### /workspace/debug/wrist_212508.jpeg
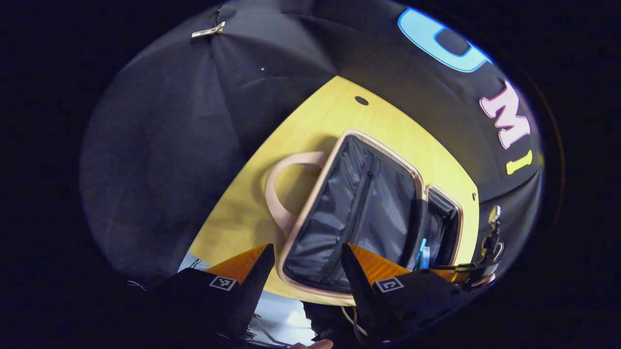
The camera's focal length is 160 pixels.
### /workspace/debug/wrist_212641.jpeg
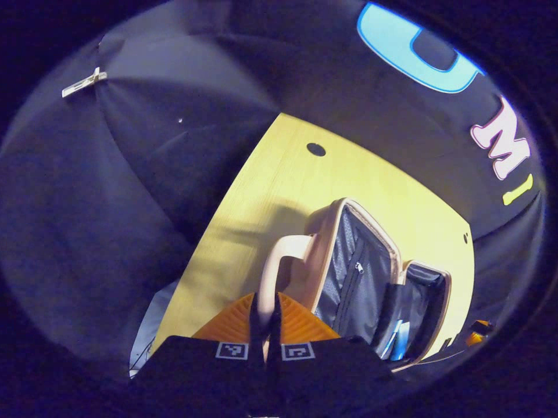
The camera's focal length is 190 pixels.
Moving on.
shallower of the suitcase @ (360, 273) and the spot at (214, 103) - the suitcase @ (360, 273)
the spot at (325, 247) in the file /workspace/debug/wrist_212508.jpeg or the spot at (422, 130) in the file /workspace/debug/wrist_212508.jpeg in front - the spot at (325, 247) in the file /workspace/debug/wrist_212508.jpeg
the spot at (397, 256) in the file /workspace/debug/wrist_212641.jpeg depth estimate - 27.6 cm
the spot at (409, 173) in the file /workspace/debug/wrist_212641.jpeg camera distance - 54.1 cm
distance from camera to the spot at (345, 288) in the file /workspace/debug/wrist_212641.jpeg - 21.5 cm
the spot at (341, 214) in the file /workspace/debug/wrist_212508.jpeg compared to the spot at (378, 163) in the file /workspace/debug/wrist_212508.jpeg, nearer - the spot at (341, 214) in the file /workspace/debug/wrist_212508.jpeg
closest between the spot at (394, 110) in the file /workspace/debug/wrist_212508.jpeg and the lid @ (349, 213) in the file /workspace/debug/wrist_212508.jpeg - the lid @ (349, 213) in the file /workspace/debug/wrist_212508.jpeg
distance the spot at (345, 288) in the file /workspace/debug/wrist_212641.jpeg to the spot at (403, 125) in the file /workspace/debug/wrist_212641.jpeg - 47.5 cm
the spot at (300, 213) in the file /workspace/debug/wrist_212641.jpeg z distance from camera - 36.0 cm
